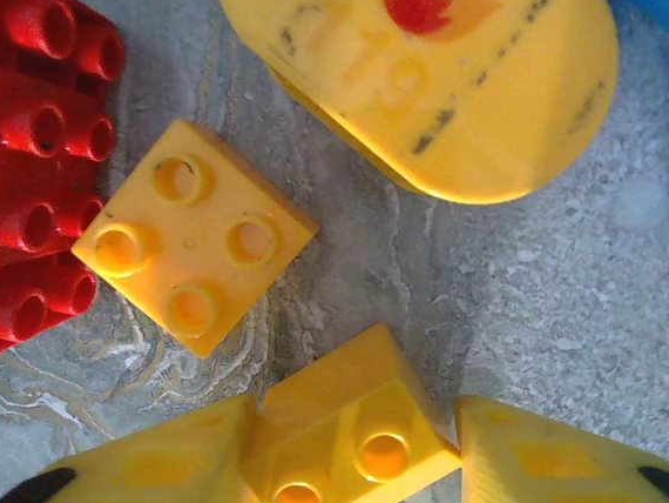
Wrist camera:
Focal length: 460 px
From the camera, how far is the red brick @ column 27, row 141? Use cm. Maybe 7.3 cm.
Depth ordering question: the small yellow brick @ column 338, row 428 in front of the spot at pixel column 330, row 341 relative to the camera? yes
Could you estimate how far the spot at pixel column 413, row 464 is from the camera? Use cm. The camera is 7.9 cm from the spot at pixel column 413, row 464.
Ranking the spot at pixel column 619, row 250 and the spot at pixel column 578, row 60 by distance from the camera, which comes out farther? It's the spot at pixel column 619, row 250.
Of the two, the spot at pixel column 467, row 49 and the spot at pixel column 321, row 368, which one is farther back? Probably the spot at pixel column 321, row 368.
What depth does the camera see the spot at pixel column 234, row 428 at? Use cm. I'd estimate 7.8 cm.
